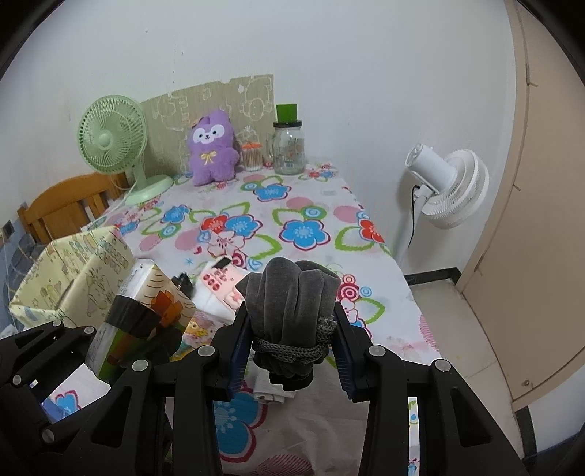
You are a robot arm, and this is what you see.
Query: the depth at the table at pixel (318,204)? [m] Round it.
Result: The distance between the lens and the table at pixel (318,204) is 0.44 m.
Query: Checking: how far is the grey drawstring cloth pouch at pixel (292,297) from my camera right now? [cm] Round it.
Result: From where the picture was taken, the grey drawstring cloth pouch at pixel (292,297) is about 9 cm away.
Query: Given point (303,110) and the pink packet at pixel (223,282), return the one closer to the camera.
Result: When point (303,110) and the pink packet at pixel (223,282) are compared by distance to the camera, the closer is the pink packet at pixel (223,282).
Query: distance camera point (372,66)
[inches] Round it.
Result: Point (372,66) appears at a camera distance of 19 in.
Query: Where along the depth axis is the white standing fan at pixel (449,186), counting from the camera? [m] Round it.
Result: The white standing fan at pixel (449,186) lies at roughly 0.54 m from the camera.
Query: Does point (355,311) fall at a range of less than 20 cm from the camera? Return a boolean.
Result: false
